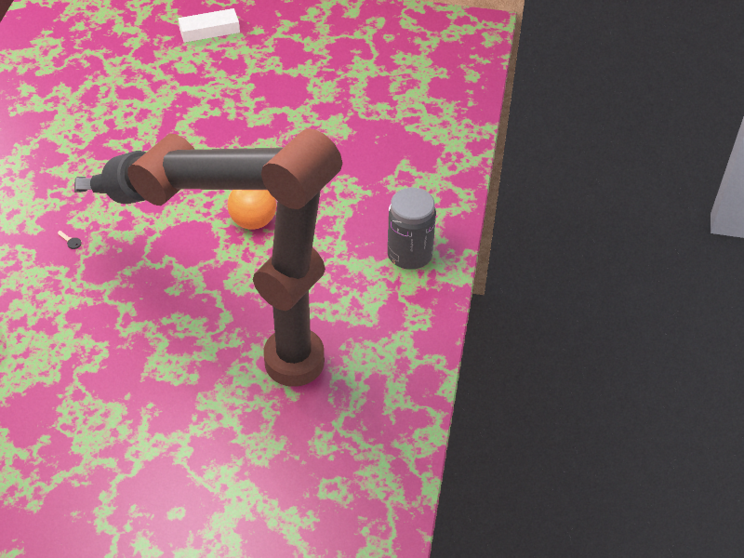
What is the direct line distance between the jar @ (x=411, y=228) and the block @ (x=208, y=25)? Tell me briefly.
Best guess: 2 ft.
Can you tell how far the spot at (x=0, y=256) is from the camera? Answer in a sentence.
The camera is 6 ft from the spot at (x=0, y=256).
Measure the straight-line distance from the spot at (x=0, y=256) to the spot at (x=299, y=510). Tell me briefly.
Around 2 ft, point to point.
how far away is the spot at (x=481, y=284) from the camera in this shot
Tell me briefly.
Around 9 ft.
